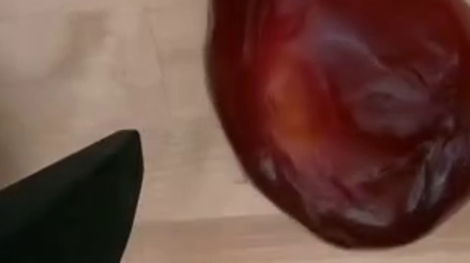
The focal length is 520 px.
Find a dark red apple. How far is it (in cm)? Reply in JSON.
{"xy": [356, 84], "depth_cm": 10.8}
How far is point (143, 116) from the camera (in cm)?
19.4
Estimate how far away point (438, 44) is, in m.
0.109
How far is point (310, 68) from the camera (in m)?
0.109
